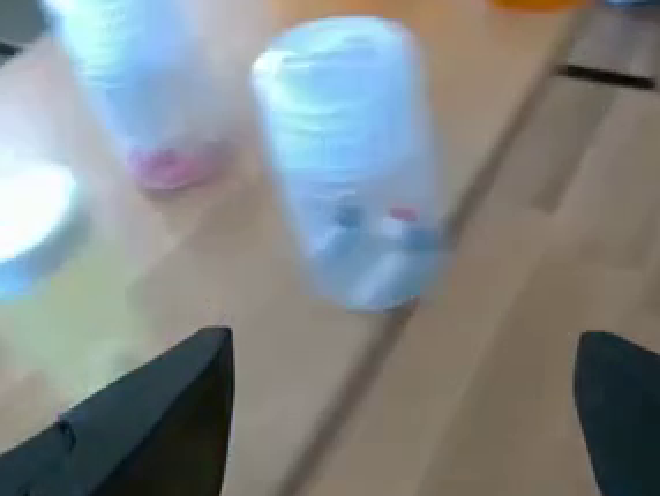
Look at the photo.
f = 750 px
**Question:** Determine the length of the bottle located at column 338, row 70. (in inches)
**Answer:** 2.7 inches

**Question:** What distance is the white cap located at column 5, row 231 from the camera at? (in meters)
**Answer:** 0.127 meters

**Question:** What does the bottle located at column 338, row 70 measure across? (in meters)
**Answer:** 0.034 meters

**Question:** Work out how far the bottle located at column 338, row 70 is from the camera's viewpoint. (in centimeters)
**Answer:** 14.6 centimeters

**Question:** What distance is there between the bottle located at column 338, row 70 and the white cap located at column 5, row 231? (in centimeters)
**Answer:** 6.7 centimeters

